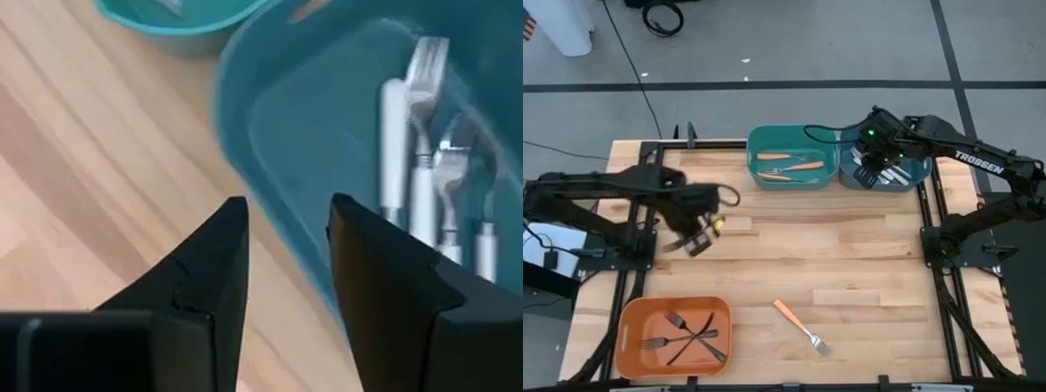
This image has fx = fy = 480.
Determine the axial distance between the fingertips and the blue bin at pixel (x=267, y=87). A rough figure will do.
200 millimeters along the approach axis.

